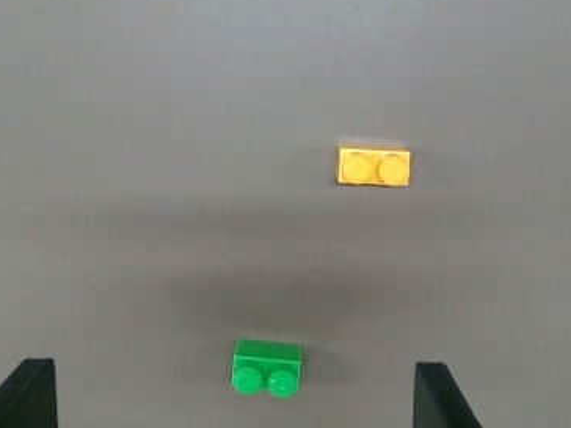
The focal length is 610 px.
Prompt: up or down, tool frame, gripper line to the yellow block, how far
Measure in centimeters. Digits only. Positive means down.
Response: -1.2

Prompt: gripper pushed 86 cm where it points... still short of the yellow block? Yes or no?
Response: No

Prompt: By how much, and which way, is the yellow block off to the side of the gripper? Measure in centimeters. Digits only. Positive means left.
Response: -10.2

